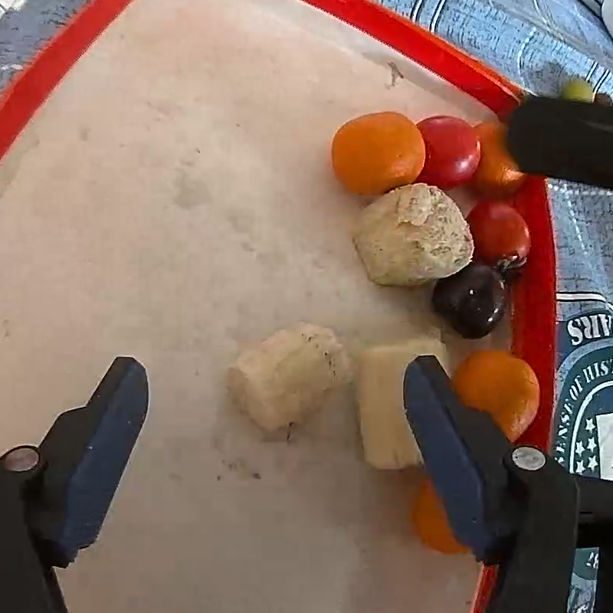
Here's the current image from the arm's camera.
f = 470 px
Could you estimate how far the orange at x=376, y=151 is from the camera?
About 6.5 inches from the camera.
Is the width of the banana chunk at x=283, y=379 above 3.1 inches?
No.
